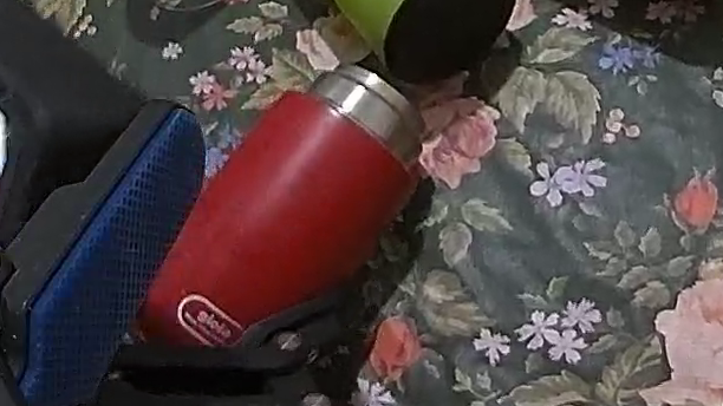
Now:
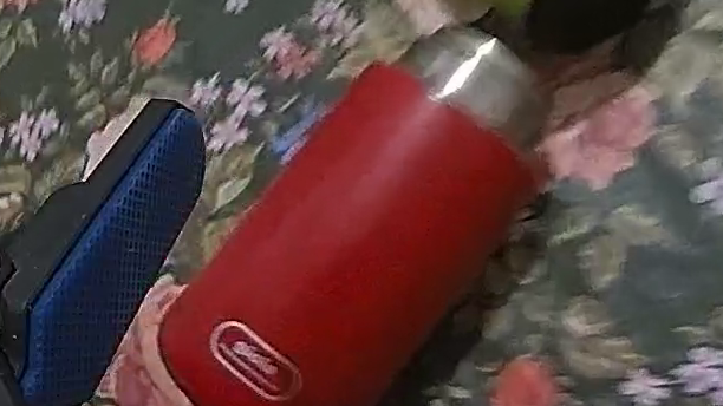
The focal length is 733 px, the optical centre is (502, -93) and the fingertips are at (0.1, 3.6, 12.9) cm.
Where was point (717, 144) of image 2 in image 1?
[549, 151]
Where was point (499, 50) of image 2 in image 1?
[378, 83]
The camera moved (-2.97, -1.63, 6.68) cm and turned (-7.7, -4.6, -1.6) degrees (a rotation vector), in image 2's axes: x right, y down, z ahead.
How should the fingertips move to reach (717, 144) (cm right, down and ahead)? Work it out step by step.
Same point in image 1: (549, 151)
Lens distortion: too large to triangulate
Depth ~ 21.9 cm
Right of the camera ~ 6.9 cm
Down from the camera ~ 7.6 cm
From the fingertips = (right, down, depth) - fingertips = (6.9, 7.6, 21.9) - (0.1, 3.6, 12.9) = (6.8, 4.0, 9.0) cm
Between the fingers? no
